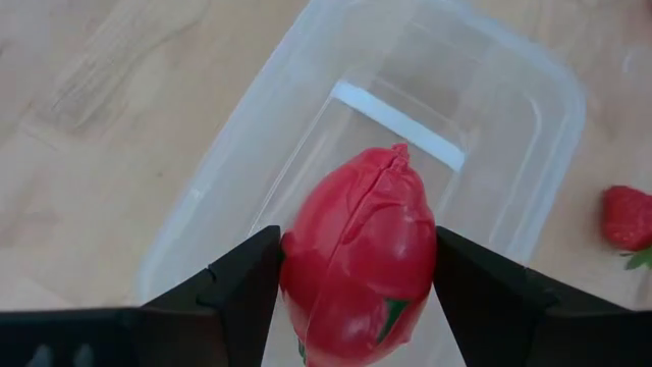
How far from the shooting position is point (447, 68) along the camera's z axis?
19.0 cm

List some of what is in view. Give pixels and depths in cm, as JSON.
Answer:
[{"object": "round red toy fruit", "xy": [359, 267], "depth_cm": 8.4}]

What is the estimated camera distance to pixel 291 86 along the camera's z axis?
0.587 ft

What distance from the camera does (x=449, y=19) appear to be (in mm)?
195

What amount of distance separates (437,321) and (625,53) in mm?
201

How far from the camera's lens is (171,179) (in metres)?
0.167

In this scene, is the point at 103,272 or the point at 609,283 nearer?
the point at 103,272

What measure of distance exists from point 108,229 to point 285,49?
0.130 metres

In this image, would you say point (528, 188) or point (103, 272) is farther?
point (528, 188)

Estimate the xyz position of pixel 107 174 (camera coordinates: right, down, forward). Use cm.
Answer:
(-11.1, -0.6, 16.4)

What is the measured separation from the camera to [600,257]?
0.182 m

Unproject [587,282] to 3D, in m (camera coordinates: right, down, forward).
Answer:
(0.142, 0.053, 0.179)

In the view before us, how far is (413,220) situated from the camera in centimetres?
8.9

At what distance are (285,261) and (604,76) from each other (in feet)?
0.742

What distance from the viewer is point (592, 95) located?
7.72 inches

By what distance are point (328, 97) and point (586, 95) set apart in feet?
0.511

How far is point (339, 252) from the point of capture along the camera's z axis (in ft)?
0.278

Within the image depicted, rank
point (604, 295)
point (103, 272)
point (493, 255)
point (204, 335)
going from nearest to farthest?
point (204, 335) → point (493, 255) → point (103, 272) → point (604, 295)
